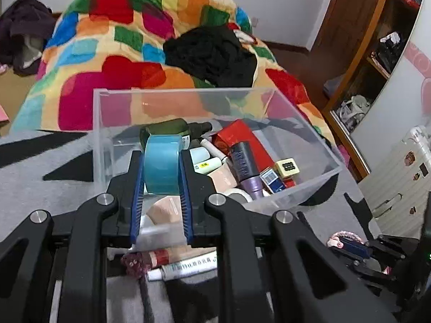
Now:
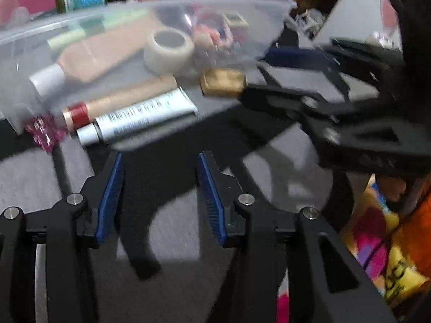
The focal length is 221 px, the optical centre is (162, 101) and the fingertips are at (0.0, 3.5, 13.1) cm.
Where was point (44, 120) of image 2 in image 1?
[136, 259]
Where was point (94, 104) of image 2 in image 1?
[174, 253]
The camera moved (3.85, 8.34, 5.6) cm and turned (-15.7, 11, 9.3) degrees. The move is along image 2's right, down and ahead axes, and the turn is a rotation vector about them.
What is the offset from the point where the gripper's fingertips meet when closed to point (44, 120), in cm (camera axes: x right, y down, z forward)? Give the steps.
Match in image 1: (136, 259)
Lens distortion: too large to triangulate
Depth by eye ≈ 12.5 cm
Right of the camera ≈ -7.4 cm
Down from the camera ≈ 1.2 cm
From the fingertips = (right, down, depth) - fingertips = (-7.4, 1.2, 12.5) - (0.0, 3.5, 13.1) = (-7.4, -2.3, -0.6) cm
Between the fingers? no
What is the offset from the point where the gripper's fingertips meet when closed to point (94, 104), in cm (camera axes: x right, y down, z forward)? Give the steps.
Match in image 1: (174, 253)
Lens distortion: too large to triangulate
Depth by eye ≈ 13.3 cm
Right of the camera ≈ -4.3 cm
Down from the camera ≈ 0.1 cm
From the fingertips = (right, down, depth) - fingertips = (-4.3, 0.1, 13.3) - (0.0, 3.5, 13.1) = (-4.3, -3.4, 0.2) cm
Between the fingers? no
